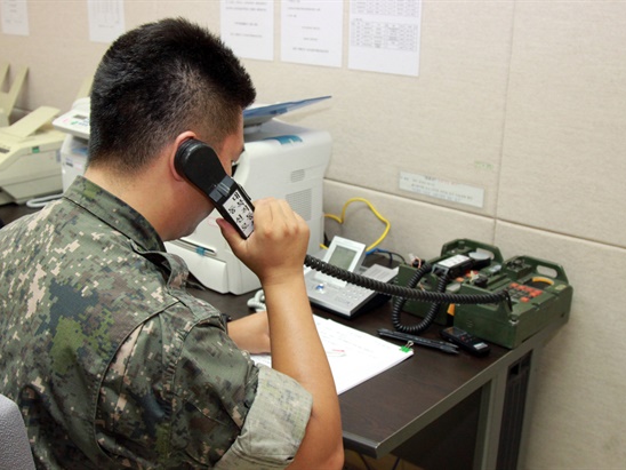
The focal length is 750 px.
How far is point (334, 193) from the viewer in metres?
2.18

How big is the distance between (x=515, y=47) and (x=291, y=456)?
44.4 inches

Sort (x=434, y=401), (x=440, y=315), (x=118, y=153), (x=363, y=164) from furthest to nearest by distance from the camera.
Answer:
1. (x=363, y=164)
2. (x=440, y=315)
3. (x=434, y=401)
4. (x=118, y=153)

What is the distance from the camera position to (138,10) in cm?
257

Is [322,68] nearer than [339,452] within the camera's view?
No

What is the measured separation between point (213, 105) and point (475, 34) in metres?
0.89

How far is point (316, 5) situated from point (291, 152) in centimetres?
49

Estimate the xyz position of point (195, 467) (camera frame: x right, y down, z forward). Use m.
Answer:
(-0.15, 0.31, 0.99)

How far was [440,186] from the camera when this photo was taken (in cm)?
194

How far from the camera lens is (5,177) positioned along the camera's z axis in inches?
92.6

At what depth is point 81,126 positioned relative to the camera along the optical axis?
2.16m

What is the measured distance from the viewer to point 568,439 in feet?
6.31

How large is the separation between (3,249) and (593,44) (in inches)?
49.2

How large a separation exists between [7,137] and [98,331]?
1.82 meters

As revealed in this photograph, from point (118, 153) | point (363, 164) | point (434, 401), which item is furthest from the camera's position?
point (363, 164)

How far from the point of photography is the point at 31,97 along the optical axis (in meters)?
3.16

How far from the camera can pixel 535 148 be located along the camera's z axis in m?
1.75

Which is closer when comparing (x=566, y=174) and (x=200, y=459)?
(x=200, y=459)

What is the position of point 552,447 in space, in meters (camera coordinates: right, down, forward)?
(0.62, 0.55, 1.96)

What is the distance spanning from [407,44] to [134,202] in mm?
1055

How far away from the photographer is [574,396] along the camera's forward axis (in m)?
1.87

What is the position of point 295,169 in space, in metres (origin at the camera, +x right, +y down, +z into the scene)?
(-0.04, -0.16, 1.86)

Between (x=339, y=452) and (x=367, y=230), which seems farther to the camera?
(x=367, y=230)
